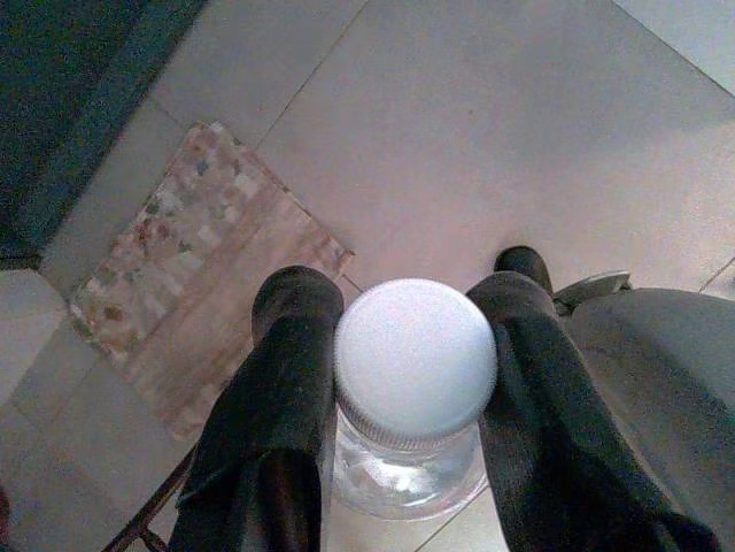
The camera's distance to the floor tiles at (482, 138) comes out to 609 millimetres.
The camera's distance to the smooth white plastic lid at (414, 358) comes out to 78 millimetres.
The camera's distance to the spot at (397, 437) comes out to 75 millimetres.
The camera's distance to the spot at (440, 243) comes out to 631 millimetres.
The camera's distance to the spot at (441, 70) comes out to 613 millimetres.
